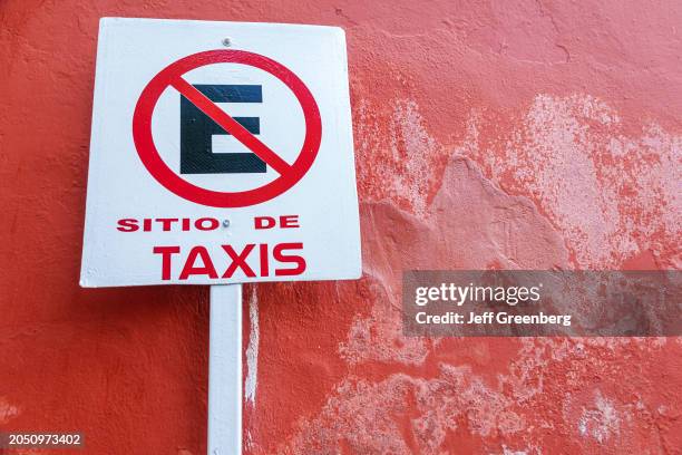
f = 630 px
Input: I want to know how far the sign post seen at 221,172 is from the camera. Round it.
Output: 105 centimeters.
